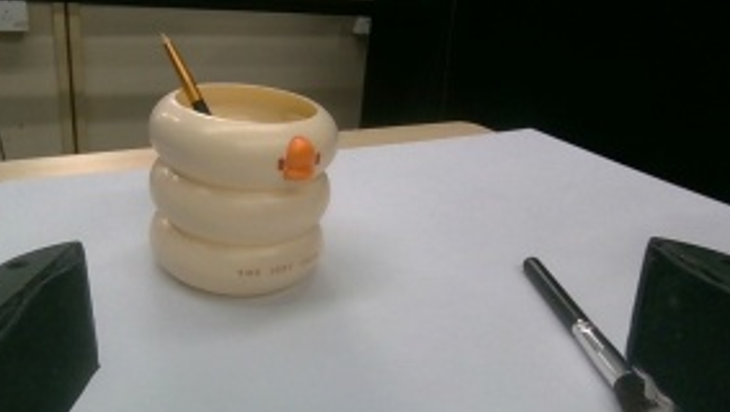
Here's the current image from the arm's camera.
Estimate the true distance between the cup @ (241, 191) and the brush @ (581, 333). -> Around 200 mm
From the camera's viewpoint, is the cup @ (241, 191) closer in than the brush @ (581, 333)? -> Yes
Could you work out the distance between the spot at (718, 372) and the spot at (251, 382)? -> Around 205 mm
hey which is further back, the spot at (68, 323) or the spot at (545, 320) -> The spot at (545, 320)
